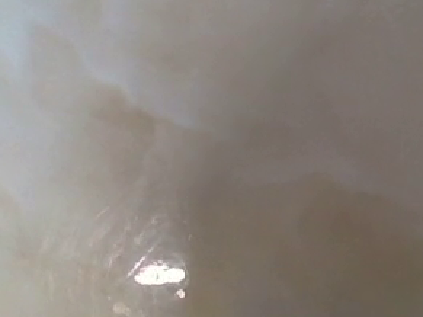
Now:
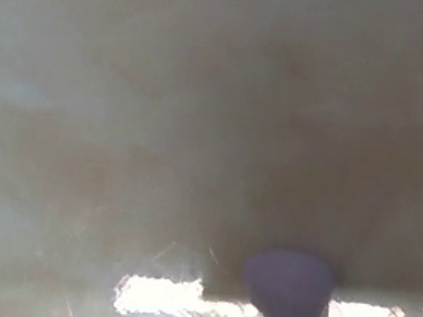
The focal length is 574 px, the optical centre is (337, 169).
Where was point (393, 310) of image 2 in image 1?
out of view
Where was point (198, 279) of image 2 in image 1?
out of view
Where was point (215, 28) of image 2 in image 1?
out of view
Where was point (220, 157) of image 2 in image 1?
out of view
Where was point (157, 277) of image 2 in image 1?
out of view
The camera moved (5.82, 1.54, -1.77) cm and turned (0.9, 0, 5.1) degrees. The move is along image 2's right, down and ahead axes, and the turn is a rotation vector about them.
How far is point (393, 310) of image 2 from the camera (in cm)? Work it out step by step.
In image 1: out of view, so can't triangulate
Estimated depth ≈ 10.8 cm
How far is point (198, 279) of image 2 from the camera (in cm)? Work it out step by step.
In image 1: out of view, so can't triangulate
Estimated depth ≈ 10.9 cm
